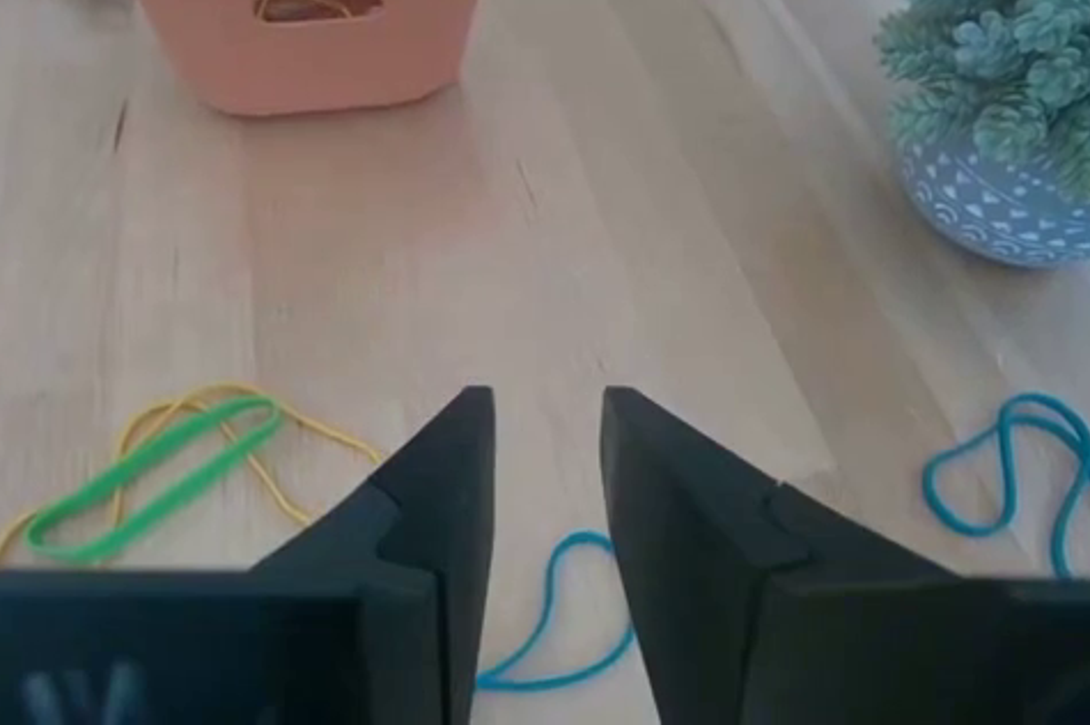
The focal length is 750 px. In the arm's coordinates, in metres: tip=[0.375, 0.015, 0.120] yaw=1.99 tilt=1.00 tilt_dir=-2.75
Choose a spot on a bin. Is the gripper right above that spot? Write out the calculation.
Bin: at (306, 14)
Where the gripper would land: (493, 648)
Error right in the picture ≈ -0.073 m
Error up in the picture ≈ 0.205 m
Picture right, in the arm's axes = (cos(yaw), sin(yaw)) = (cos(1.99), sin(1.99)) = (-0.407, 0.913)
Picture up, in the arm's axes = (-sin(yaw), cos(yaw)) = (-0.913, -0.407)
Move = error right * picture right + error up * picture up = -0.073 * (-0.407, 0.913) + 0.205 * (-0.913, -0.407) = (-0.157, -0.150) m
New position = tip + move = (0.375, 0.015) + (-0.157, -0.150) = (0.218, -0.135) m
Distance to move = sqrt((-0.157)^2 + (-0.150)^2) = 0.217 m
Lined up (within 0.02 m)? 0.217 >= 0.02, so no
